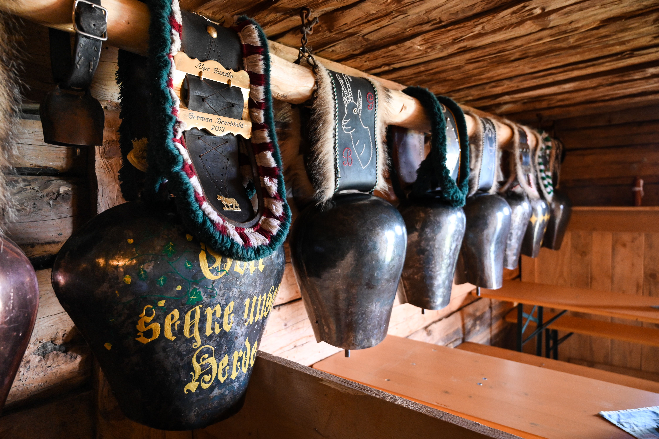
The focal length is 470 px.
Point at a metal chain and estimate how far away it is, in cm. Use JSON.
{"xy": [304, 40], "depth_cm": 84.6}
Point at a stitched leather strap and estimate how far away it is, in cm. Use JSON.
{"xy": [215, 103], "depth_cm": 65.3}
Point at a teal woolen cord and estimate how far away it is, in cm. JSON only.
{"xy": [438, 154], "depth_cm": 102.0}
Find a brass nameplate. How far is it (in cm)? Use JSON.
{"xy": [211, 70], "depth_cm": 65.4}
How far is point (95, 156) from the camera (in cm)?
72.7
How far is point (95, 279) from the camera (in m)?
0.54
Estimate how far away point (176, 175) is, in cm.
57.0
